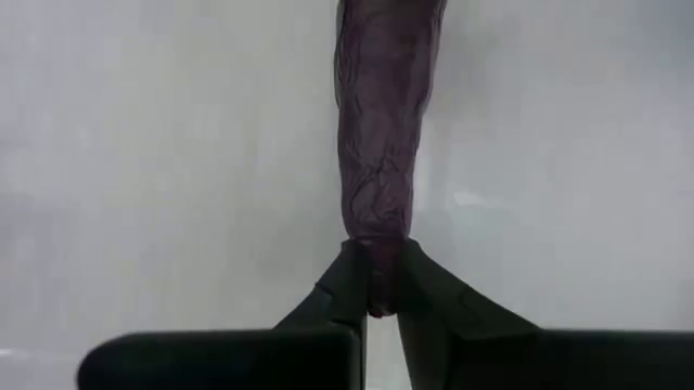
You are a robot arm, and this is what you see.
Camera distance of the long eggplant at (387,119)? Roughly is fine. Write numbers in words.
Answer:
ten centimetres
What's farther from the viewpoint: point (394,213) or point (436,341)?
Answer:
point (394,213)
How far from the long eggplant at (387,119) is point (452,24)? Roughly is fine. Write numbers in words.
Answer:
eleven centimetres
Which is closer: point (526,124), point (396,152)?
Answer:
point (396,152)
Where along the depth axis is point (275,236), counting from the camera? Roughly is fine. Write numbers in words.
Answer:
seventeen centimetres
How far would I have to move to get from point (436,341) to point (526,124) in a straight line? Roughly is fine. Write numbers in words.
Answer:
fifteen centimetres
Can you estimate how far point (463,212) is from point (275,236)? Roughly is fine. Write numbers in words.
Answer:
nine centimetres
